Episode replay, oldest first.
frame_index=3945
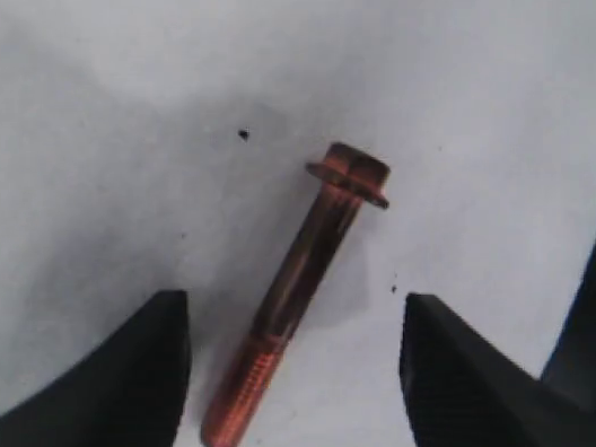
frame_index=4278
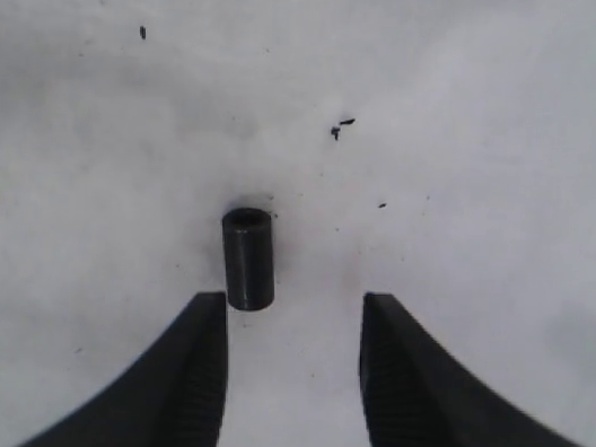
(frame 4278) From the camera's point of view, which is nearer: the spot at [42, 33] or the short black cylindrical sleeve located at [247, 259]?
the spot at [42, 33]
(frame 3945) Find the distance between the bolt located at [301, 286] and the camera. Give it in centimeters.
around 12.5 centimetres
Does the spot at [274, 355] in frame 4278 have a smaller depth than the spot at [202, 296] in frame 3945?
no
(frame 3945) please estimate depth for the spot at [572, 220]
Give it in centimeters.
around 16.4 centimetres
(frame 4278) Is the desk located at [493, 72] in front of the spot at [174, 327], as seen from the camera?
no
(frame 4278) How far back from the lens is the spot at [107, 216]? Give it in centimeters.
around 18.5 centimetres
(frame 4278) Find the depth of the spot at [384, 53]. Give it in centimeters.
around 19.7 centimetres
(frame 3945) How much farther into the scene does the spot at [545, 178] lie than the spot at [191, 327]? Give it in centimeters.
around 3.5 centimetres
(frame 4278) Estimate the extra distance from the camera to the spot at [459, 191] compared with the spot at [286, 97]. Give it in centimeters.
around 4.6 centimetres
